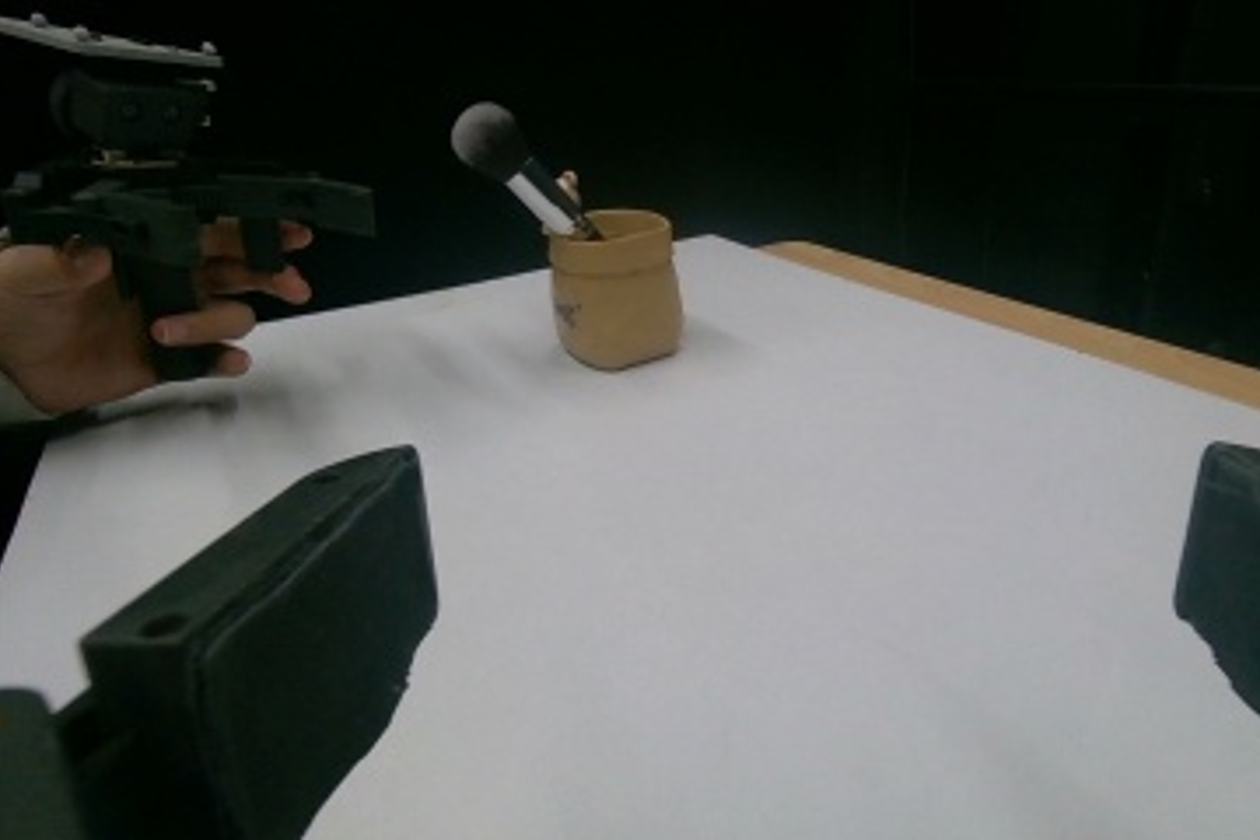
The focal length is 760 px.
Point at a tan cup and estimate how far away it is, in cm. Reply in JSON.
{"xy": [614, 274], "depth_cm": 42.0}
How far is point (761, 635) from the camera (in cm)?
24.4
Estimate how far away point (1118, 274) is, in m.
1.575
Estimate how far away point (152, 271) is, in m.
0.384
